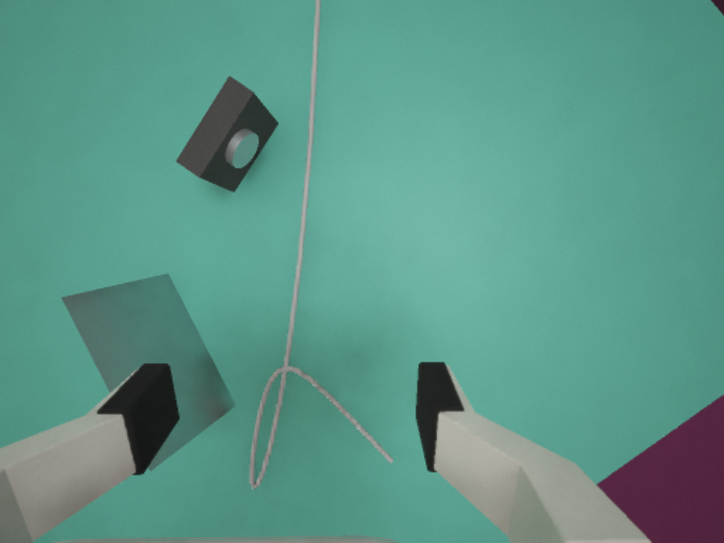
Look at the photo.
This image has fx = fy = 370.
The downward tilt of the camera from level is 85°.
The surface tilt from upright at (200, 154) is 90°.
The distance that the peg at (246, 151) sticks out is 6 mm.
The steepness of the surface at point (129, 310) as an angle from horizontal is 70°.
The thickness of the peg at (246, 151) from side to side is 29 mm.
